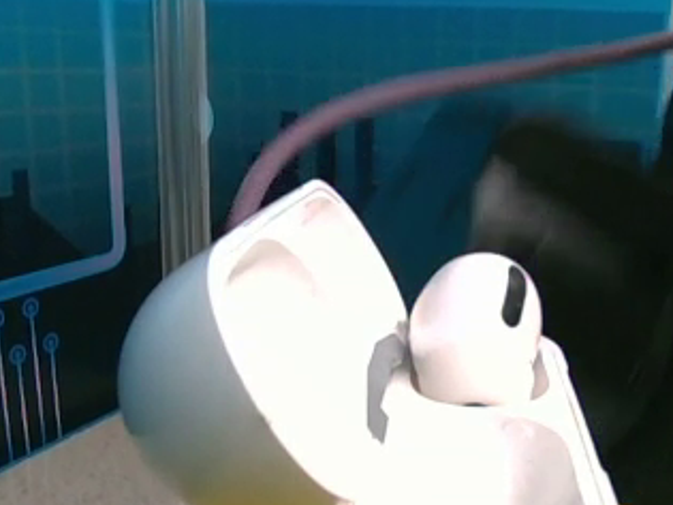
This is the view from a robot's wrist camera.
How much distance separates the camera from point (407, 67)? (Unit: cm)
~79.2 cm

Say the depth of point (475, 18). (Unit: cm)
~74.9 cm

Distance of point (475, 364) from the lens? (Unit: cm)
~7.7 cm

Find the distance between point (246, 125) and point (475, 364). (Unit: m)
~0.836 m

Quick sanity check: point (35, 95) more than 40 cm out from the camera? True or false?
True

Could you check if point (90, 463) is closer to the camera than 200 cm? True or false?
True

